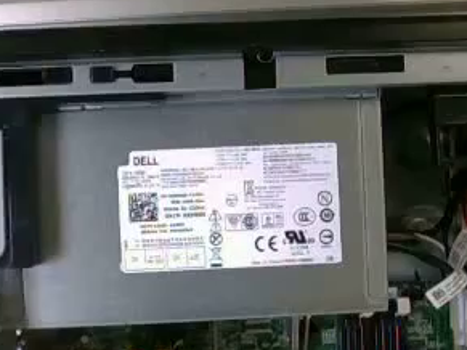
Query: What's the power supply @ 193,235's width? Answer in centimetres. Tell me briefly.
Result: The width of the power supply @ 193,235 is 7.7cm.
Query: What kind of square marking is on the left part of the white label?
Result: It's a black-and-white QR-style 2D code.
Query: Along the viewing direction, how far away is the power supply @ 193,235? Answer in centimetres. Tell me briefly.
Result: From the viewpoint of this photo, the power supply @ 193,235 is 22.3cm away.
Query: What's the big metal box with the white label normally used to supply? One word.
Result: Power
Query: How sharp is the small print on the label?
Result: Blurry, mostly unreadable
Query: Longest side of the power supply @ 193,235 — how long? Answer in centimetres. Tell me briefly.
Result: The estimate for the length of the power supply @ 193,235 is 12.1cm.
